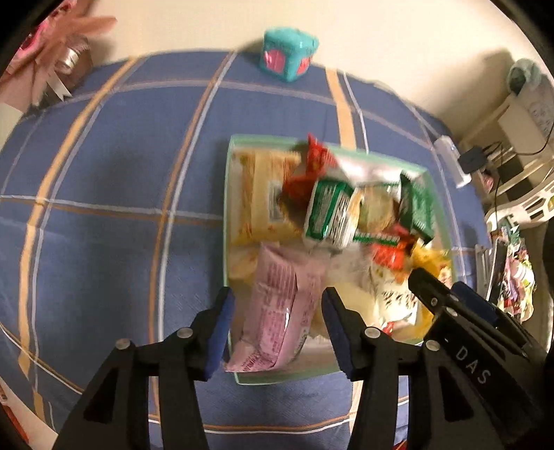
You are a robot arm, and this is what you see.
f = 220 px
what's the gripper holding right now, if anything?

it doesn't look like it's holding anything, though a pink packet is right by its fingers.

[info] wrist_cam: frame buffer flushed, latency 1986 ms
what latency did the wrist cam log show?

the log showed a latency of 1986 ms.

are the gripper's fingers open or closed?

the fingers are open, with a wide gap between them.

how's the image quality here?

well lit but a bit soft and blurry

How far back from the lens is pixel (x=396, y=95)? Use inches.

15.8 inches

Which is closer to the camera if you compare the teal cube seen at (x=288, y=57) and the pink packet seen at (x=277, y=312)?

The pink packet

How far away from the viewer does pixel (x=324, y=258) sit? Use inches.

7.0 inches

